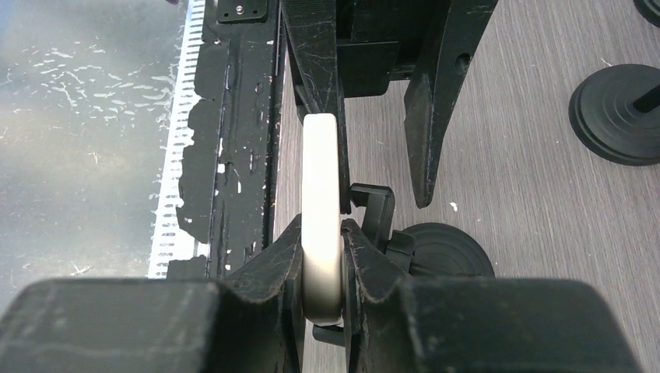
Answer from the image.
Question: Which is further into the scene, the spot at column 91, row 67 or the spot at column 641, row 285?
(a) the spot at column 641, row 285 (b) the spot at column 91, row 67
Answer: (b) the spot at column 91, row 67

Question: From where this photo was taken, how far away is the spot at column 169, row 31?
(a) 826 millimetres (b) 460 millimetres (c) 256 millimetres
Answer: (b) 460 millimetres

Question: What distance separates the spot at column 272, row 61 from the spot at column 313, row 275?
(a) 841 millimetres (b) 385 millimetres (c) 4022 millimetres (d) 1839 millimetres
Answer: (b) 385 millimetres

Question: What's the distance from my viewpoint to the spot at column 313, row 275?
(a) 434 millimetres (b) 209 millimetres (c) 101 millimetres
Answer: (c) 101 millimetres

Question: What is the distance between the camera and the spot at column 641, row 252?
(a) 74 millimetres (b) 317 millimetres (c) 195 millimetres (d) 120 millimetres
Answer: (b) 317 millimetres

